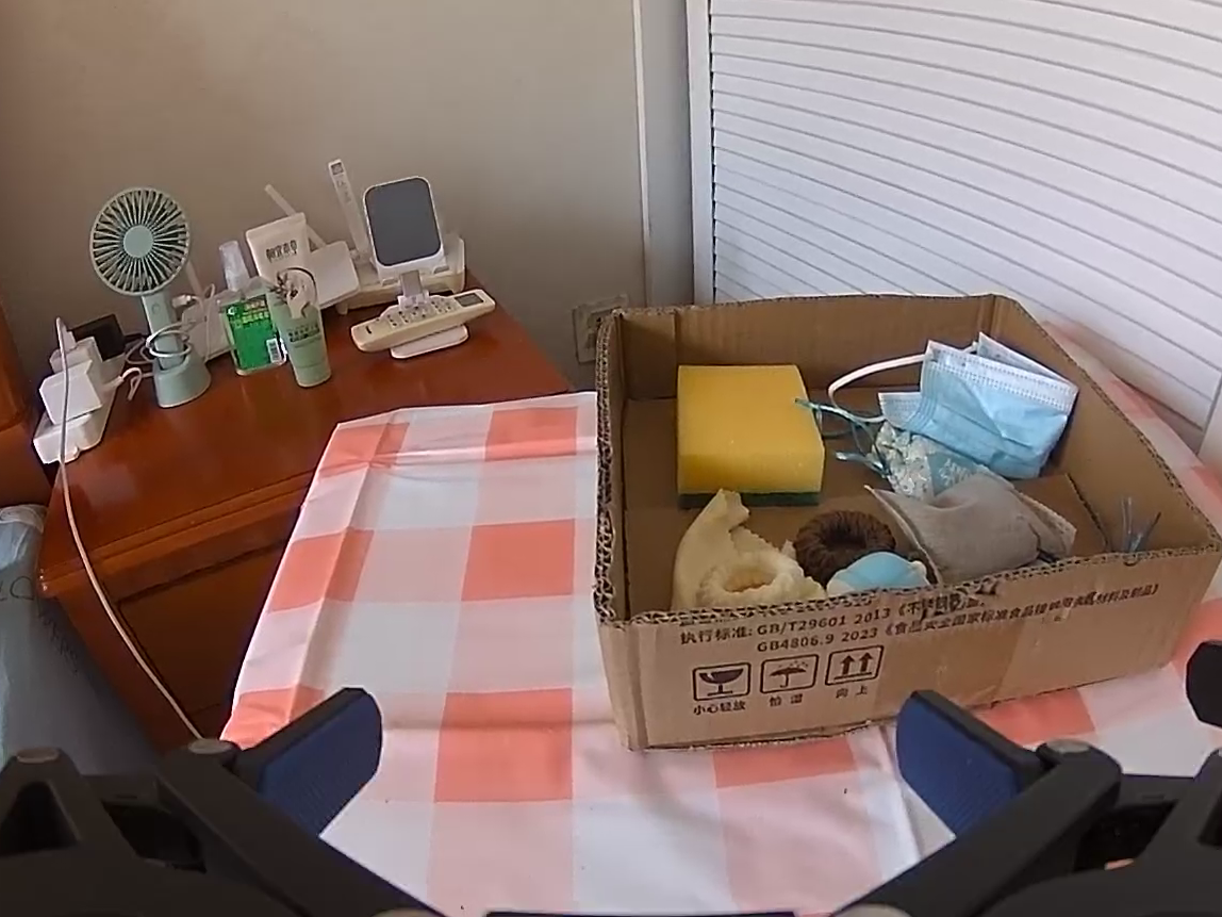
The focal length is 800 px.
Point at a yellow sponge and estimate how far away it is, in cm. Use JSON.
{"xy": [747, 430], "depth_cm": 38.0}
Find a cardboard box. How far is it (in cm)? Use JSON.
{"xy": [820, 662], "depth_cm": 26.8}
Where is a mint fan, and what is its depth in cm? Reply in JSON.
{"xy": [144, 252], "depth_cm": 59.6}
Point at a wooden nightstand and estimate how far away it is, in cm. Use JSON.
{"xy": [224, 455], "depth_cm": 58.8}
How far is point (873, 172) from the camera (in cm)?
69.6
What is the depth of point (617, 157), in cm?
96.3
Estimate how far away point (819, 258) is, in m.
0.825
